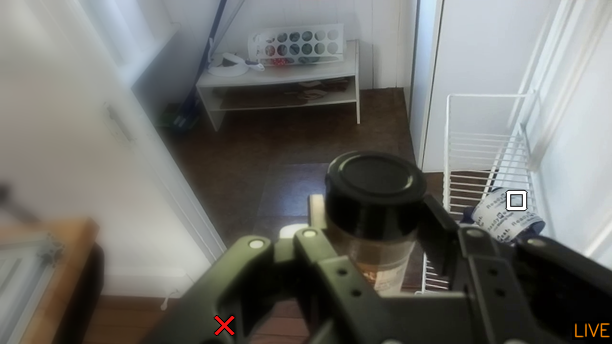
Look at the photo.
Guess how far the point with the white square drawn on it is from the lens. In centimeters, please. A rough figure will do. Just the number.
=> 36
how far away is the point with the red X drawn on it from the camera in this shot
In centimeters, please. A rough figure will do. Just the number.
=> 9
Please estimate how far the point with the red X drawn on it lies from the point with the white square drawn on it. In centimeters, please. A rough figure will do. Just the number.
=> 36
